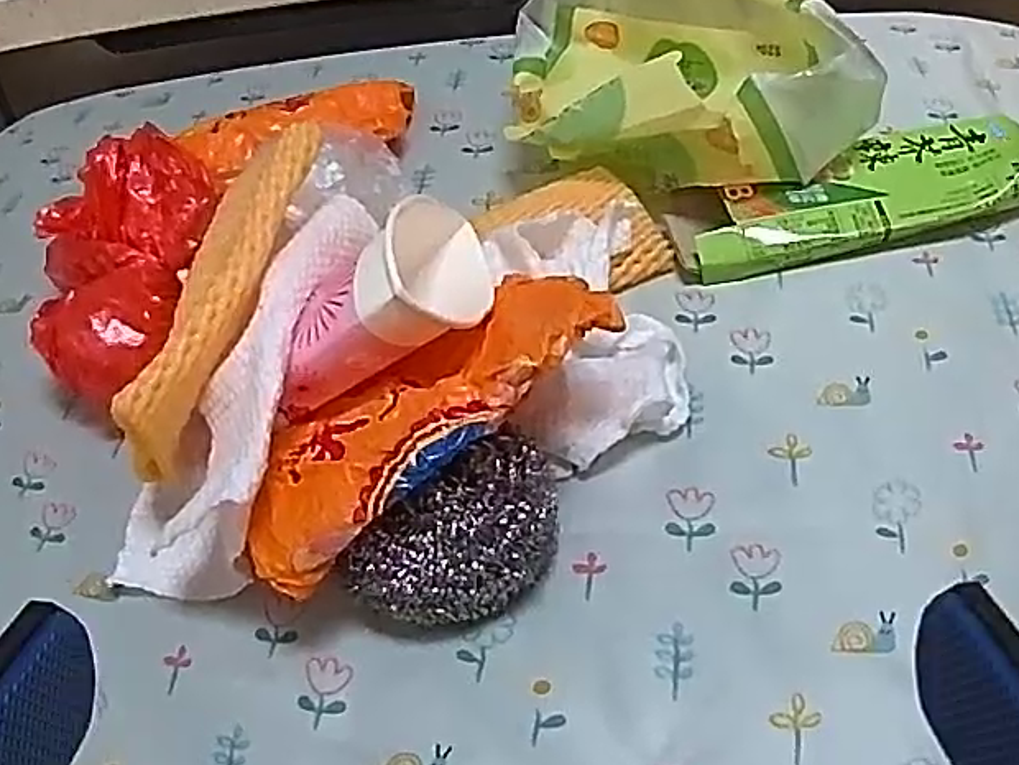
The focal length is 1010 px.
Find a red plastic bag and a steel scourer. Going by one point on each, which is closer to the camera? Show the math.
Red plastic bag: at (101, 255), depth ≈ 41.3 cm
Steel scourer: at (452, 542), depth ≈ 28.8 cm
Comparison: 28.8 < 41.3
Closer to the camera: steel scourer
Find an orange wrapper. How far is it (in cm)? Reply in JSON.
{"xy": [387, 426], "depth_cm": 28.9}
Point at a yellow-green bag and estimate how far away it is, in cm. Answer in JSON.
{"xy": [666, 60], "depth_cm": 38.5}
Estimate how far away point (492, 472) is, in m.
0.30
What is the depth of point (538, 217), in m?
0.38
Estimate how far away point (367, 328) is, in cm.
30.5
